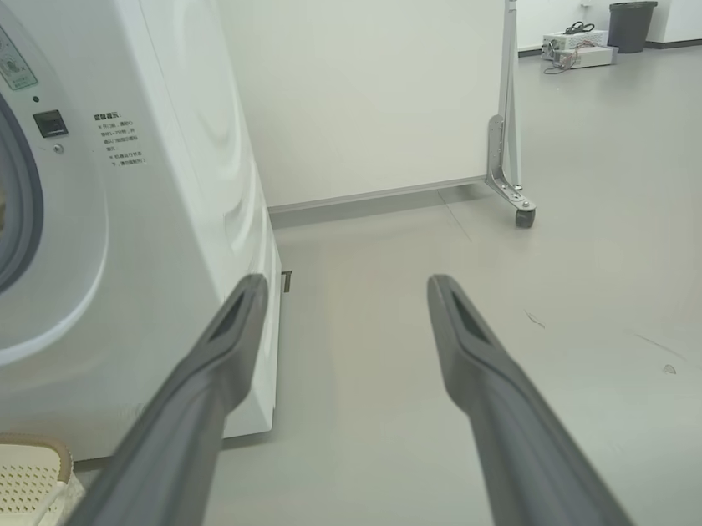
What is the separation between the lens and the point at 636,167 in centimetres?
124.2

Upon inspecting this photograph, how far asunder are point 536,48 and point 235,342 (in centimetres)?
420.8

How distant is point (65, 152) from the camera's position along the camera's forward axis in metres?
0.36

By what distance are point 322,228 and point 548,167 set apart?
0.75m

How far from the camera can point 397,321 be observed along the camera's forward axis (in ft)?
2.61

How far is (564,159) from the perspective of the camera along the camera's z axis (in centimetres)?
136.9

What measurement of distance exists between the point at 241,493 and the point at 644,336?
674mm

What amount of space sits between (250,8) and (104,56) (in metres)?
0.66

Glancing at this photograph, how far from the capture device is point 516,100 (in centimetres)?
101.3

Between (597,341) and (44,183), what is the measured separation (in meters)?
0.79

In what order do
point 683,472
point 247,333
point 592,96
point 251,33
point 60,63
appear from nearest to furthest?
point 247,333
point 60,63
point 683,472
point 251,33
point 592,96

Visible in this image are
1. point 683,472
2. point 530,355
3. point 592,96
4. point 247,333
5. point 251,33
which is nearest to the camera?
point 247,333

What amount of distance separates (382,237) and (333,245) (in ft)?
0.42

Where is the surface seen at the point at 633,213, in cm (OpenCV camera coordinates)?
(67.7, -11.9, 101.6)

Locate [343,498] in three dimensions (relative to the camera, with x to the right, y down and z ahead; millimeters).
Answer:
(-10, 302, 511)

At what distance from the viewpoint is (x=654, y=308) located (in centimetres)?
73.2

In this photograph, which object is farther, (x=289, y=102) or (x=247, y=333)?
(x=289, y=102)

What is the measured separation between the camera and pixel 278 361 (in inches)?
29.31

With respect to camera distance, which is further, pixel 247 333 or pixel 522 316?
pixel 522 316

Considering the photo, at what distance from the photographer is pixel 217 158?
1.758 ft

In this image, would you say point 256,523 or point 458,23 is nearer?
point 256,523

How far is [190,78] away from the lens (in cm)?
47.2

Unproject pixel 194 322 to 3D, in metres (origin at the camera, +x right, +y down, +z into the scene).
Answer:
(-0.179, 0.068, 0.456)
